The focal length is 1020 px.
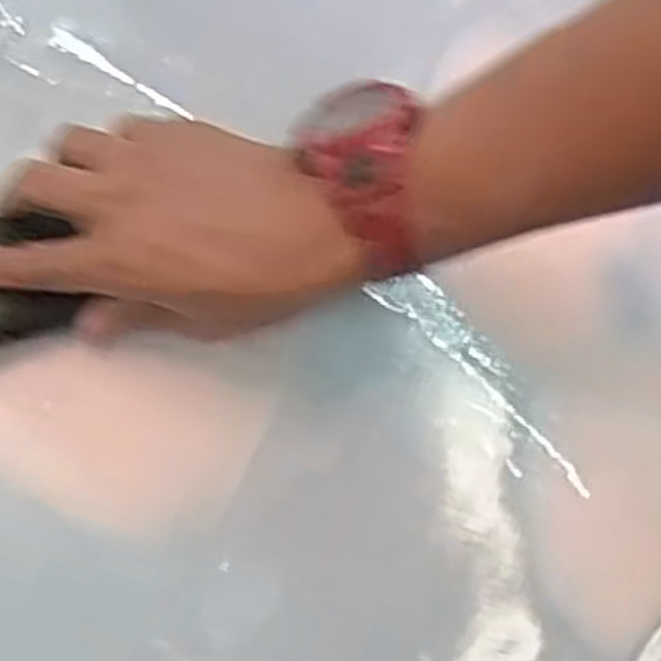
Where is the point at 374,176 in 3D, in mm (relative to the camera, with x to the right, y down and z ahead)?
(16, -60, 398)

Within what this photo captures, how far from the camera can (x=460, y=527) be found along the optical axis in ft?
1.716

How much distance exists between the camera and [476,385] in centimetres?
54.8

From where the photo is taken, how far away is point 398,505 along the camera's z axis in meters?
0.515

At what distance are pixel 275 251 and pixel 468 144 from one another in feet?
0.288

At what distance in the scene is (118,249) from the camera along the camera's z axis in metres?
0.416

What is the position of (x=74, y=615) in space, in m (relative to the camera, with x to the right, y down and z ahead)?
(-0.116, 0.128, 0.453)

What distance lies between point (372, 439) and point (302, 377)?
1.88 inches

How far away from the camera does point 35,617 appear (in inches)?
17.61

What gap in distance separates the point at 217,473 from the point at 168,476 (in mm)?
24

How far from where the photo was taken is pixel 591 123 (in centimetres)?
36.2

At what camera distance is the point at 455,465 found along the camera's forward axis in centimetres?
53.0

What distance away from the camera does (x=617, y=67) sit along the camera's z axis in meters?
0.352

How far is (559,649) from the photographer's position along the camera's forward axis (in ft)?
1.727

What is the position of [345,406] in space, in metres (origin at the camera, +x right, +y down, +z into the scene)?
(0.006, 0.038, 0.515)

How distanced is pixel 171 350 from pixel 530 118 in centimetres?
20.7

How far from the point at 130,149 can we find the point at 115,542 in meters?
0.180
